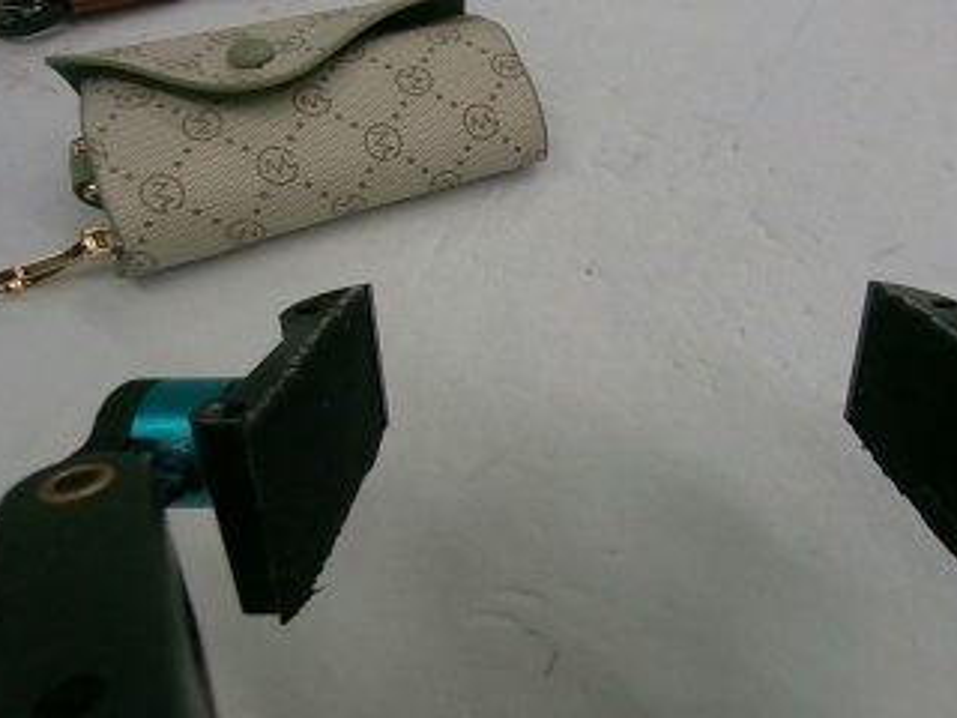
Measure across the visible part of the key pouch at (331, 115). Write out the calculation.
Real size: about 10.7 cm
Opposite edges: (75, 170), (526, 74)
Apparent size = sqrt((526 - 75)^2 + (170 - 74)^2) = 461 px
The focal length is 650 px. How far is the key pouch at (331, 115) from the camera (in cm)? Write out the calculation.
Depth = focal length * real size / apparent size = 650 * 10.7 / 461 = 15.1 cm
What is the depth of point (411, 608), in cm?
11.4
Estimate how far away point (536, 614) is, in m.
0.114
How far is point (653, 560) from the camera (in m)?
0.119
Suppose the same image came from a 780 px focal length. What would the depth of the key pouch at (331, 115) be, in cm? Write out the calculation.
Depth = focal length * real size / apparent size = 780 * 10.7 / 461 = 18.1 cm
